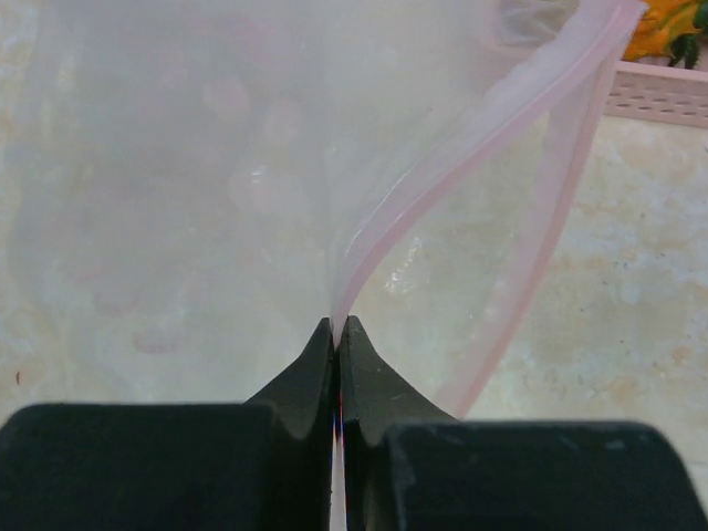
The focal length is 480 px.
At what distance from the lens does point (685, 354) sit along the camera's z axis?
0.343 metres

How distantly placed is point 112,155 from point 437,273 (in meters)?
0.253

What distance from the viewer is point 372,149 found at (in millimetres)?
348

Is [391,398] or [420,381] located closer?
[391,398]

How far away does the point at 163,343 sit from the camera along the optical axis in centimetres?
33.9

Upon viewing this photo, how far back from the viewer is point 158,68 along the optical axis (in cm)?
35.0

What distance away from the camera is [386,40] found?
0.352 metres

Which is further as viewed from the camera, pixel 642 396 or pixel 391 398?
pixel 642 396

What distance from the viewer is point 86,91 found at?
0.348 m

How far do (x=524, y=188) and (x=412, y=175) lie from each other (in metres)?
0.082

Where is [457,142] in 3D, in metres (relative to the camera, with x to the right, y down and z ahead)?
(0.075, -0.090, 0.350)

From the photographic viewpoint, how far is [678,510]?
0.100 ft

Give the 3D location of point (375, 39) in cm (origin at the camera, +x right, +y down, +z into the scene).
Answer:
(1.6, -16.7, 35.2)

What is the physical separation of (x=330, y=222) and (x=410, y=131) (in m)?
0.089

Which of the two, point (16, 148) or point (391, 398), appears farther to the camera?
point (16, 148)

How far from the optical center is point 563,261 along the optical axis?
1.133 ft

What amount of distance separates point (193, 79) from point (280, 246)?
0.141 metres
